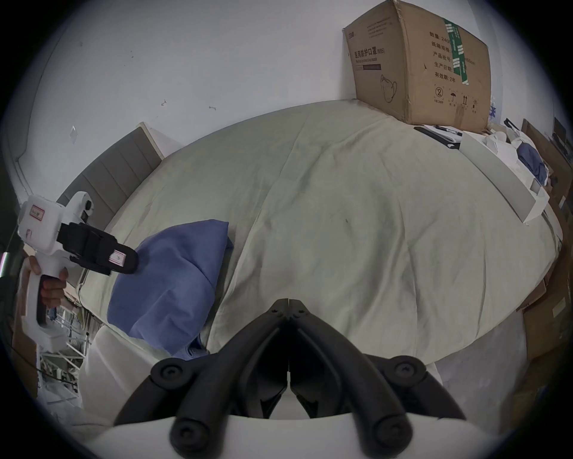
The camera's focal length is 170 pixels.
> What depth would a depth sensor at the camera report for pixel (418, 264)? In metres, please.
0.156 m
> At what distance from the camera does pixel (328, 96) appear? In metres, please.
0.828 m
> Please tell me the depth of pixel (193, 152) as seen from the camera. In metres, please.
0.735 m
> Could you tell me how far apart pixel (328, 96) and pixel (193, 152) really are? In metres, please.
0.864 m
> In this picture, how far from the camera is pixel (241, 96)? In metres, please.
0.833 m
